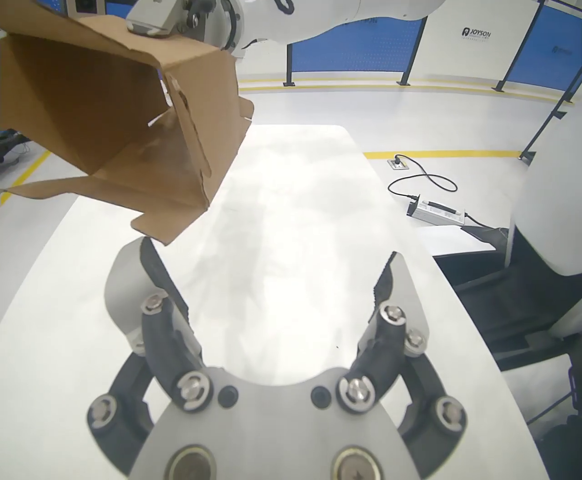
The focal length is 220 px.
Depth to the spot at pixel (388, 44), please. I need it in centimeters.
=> Roughly 238.3 centimeters.
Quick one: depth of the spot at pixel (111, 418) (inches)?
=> Roughly 2.2 inches.
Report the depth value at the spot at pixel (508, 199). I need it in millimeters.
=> Roughly 1304 millimeters.
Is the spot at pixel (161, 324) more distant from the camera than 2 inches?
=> Yes.
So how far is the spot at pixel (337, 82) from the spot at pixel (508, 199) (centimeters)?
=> Roughly 235.4 centimeters.
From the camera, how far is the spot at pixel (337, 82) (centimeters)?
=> Roughly 268.3 centimeters.
